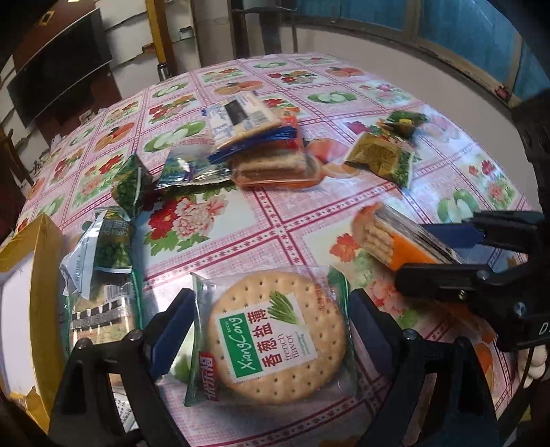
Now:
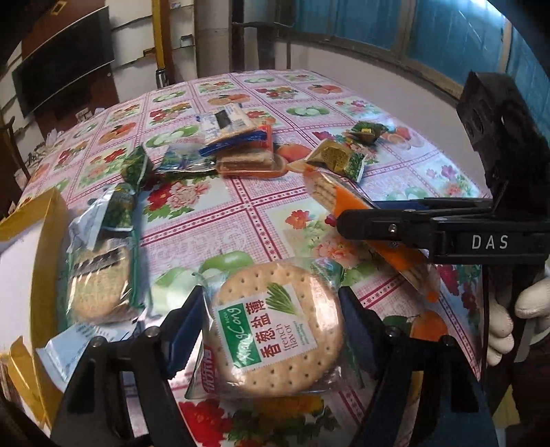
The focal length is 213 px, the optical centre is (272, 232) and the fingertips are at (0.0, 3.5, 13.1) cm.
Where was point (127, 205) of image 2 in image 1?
[121, 237]
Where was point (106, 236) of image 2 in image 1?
[101, 281]
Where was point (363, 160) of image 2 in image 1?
[410, 160]
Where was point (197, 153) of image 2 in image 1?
[206, 160]
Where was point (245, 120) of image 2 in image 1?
[266, 112]
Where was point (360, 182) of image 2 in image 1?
[409, 189]
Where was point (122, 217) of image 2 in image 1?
[118, 254]
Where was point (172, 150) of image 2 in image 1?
[174, 155]
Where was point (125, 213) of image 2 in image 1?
[121, 248]
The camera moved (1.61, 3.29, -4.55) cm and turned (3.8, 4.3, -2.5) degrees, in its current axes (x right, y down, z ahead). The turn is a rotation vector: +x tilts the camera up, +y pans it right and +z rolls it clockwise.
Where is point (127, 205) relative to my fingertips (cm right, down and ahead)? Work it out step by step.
In image 1: (121, 237)
Lens distortion: too large to triangulate
Depth ~ 16.4 cm
Right of the camera ~ -13.7 cm
Down from the camera ~ -2.6 cm
From the fingertips = (right, down, depth) - fingertips = (-13.7, -2.6, 16.4) - (0.0, 3.5, 13.1) = (-13.7, -6.1, 3.3) cm
Between the fingers? no
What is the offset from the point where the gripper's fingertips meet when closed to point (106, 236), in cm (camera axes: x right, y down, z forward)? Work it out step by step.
In image 1: (101, 281)
Lens distortion: too large to triangulate
Depth ~ 14.7 cm
Right of the camera ~ -14.9 cm
Down from the camera ~ 0.4 cm
From the fingertips = (right, down, depth) - fingertips = (-14.9, 0.4, 14.7) - (0.0, 3.5, 13.1) = (-14.9, -3.1, 1.6) cm
Between the fingers? no
